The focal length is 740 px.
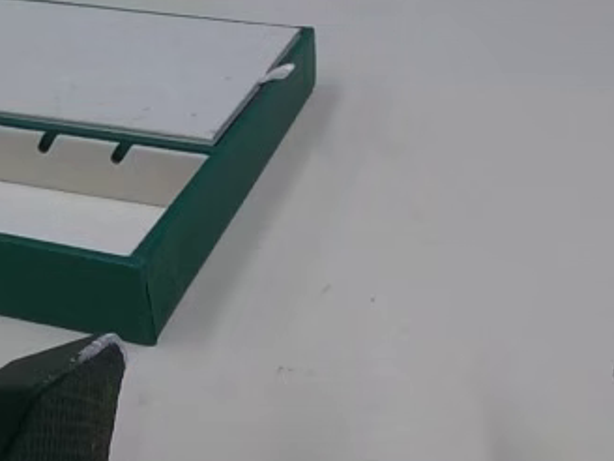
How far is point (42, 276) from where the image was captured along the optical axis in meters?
0.17

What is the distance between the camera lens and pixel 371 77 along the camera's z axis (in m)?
0.31

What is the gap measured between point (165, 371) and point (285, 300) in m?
0.04

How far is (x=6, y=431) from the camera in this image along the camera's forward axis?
0.218ft

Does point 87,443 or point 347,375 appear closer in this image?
point 87,443

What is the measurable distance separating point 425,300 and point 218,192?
2.49 inches

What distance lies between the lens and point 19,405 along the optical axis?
2.75 inches

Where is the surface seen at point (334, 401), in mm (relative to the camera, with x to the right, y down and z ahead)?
(6, 38, 157)

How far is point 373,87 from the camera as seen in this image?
0.984 feet

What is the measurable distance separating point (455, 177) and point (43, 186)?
0.13 meters

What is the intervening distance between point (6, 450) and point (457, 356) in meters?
0.12

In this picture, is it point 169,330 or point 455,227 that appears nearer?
point 169,330

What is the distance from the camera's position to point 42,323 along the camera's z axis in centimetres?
17.6

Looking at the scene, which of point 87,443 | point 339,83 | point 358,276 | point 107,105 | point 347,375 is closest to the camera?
point 87,443

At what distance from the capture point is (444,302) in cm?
18.7

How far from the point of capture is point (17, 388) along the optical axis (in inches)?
2.90

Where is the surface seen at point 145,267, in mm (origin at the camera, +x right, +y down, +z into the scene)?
(-35, 8, 160)

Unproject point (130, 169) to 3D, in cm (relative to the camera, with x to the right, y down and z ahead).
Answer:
(-5.0, -1.7, 21.2)

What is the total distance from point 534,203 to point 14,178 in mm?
159

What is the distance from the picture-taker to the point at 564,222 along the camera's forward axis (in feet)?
0.72

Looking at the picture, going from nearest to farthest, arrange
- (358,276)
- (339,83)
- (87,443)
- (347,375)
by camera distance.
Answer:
1. (87,443)
2. (347,375)
3. (358,276)
4. (339,83)

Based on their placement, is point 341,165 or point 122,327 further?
point 341,165

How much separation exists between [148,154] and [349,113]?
0.10 m
